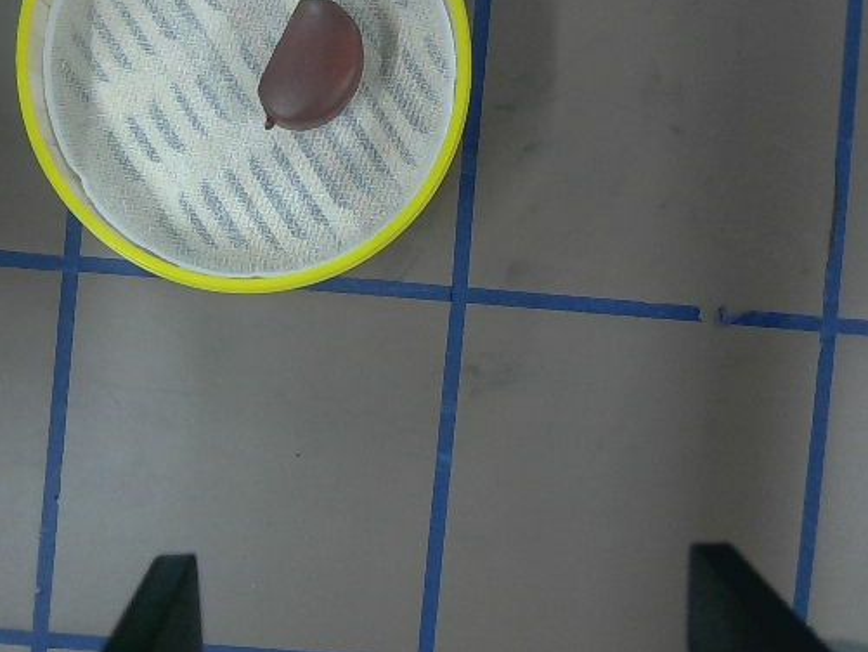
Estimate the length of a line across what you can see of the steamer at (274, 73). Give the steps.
Physical size ≈ 21.9 cm
Edge pixels: (18, 73), (470, 73)
Size in the image = 470 - 18 = 452 px
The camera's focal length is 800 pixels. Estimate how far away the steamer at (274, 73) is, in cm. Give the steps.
Distance = focal length * physical size / size in the image = 800 * 21.9 / 452 = 38.8 cm
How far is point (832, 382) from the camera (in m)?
0.513
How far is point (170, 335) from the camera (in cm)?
50.6
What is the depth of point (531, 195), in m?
0.508
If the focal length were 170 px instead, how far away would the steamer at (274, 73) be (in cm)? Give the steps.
Distance = focal length * physical size / size in the image = 170 * 21.9 / 452 = 8.2 cm
